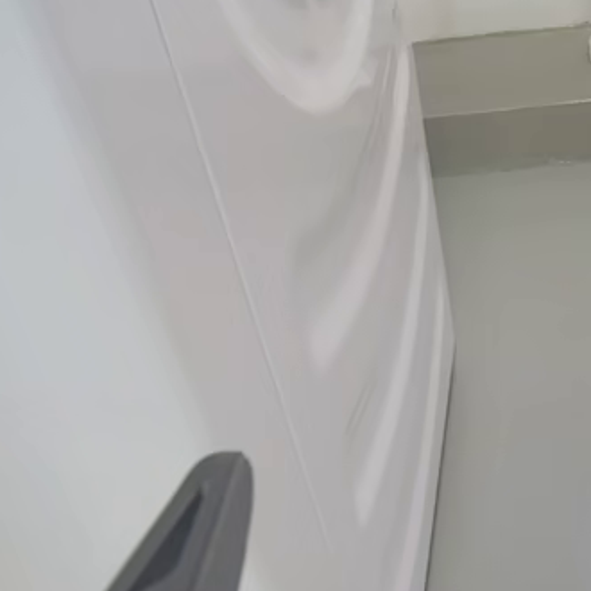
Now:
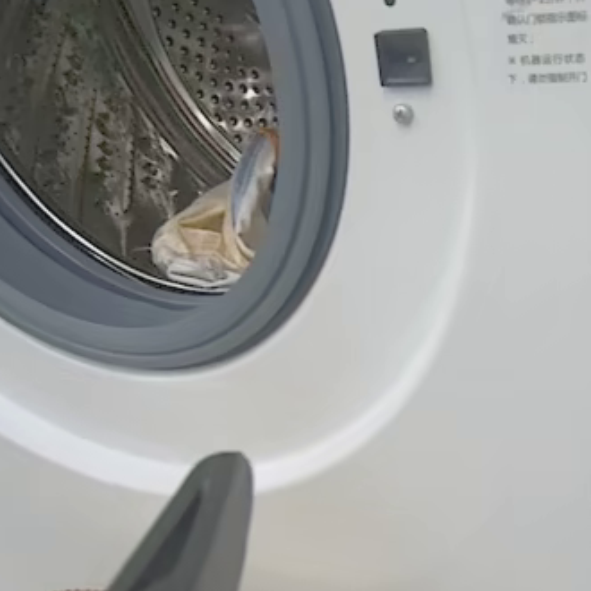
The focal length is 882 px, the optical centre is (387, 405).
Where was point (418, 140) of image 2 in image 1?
out of view
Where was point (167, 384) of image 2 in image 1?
out of view
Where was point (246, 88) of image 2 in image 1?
out of view
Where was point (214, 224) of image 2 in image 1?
out of view
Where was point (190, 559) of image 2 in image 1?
on the gripper
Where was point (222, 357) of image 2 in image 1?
out of view
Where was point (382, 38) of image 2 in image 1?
out of view
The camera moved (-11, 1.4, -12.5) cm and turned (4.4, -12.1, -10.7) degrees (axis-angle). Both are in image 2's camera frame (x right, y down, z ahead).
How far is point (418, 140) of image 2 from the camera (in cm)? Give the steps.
Same point in image 1: out of view, so can't triangulate
Depth by eye ≈ 37.1 cm
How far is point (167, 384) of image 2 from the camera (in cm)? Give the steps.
Same point in image 1: out of view, so can't triangulate
Depth by eye ≈ 52.5 cm
